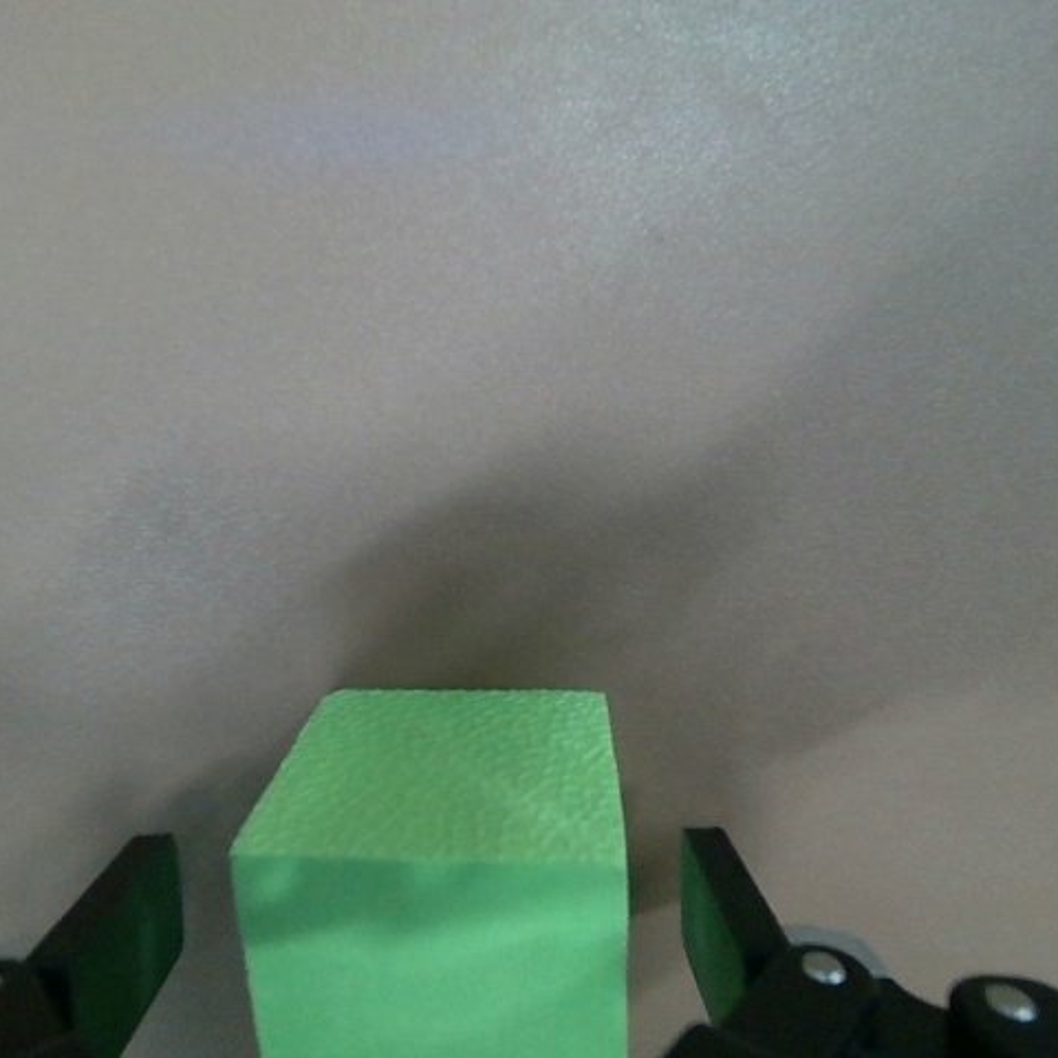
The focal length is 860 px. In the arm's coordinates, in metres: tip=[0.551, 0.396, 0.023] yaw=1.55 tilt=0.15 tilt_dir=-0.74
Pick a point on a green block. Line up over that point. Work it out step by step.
Green block: at (428, 860)
Where the gripper would land: (434, 842)
Gap right in the picture ≈ 0.005 m
Gap up in the picture ≈ 0.020 m (measured in the arm's xy plane; from this camera angle, the point appears below the landing spot)
Picture right, in the arm's axes = (cos(yaw), sin(yaw)) = (cos(1.55), sin(1.55)) = (0.021, 1.000)
Picture up, in the arm's axes = (-sin(yaw), cos(yaw)) = (-1.000, 0.021)
Move = gap right × picture right + gap up × picture up = 0.005 × (0.021, 1.000) + 0.020 × (-1.000, 0.021) = (-0.020, 0.005) m
Goal = tip + move = (0.551, 0.396) + (-0.020, 0.005) = (0.531, 0.401) m
Length of the move = √((-0.020)² + 0.005²) = 0.021 m
Lined up before the move (within 0.02 m)? 0.021 ≥ 0.02, so no
